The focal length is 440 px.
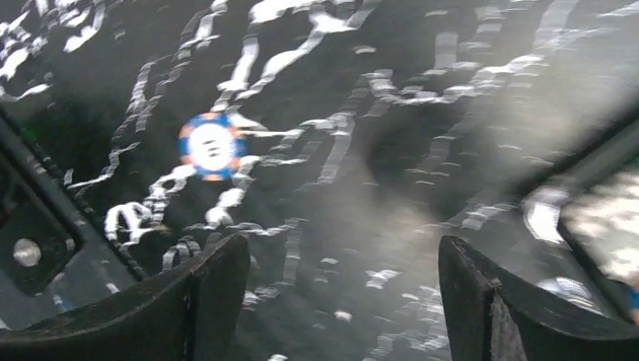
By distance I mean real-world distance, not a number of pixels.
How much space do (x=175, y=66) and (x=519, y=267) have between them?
0.225 metres

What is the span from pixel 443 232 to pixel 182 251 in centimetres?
16.7

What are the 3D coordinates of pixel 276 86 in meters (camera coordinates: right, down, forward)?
(-0.023, -0.052, 0.250)

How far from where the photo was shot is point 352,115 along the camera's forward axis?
0.238 metres

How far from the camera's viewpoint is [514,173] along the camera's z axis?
8.42 inches

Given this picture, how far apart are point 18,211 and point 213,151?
0.162 meters

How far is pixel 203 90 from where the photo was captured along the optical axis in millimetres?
266

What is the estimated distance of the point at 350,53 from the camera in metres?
0.232

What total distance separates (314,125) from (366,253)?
0.077 m

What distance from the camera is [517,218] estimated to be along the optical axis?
0.217 m

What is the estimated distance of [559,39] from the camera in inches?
7.77

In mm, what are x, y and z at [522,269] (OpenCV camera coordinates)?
(107, 47, 220)

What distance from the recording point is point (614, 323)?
6.7cm

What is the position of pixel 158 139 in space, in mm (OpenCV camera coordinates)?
(-98, -25, 282)

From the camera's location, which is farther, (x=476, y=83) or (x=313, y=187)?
(x=313, y=187)

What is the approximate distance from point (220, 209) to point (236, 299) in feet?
0.458

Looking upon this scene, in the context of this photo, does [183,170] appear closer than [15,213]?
Yes

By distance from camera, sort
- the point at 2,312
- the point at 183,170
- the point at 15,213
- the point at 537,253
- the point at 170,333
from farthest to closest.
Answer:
the point at 2,312
the point at 15,213
the point at 183,170
the point at 537,253
the point at 170,333

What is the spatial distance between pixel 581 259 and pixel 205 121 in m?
0.212

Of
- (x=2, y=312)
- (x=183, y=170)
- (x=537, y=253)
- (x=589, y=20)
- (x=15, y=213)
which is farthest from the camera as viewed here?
(x=2, y=312)

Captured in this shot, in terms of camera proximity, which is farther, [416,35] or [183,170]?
[183,170]

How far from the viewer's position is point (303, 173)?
0.253m

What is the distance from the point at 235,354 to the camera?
0.957 feet
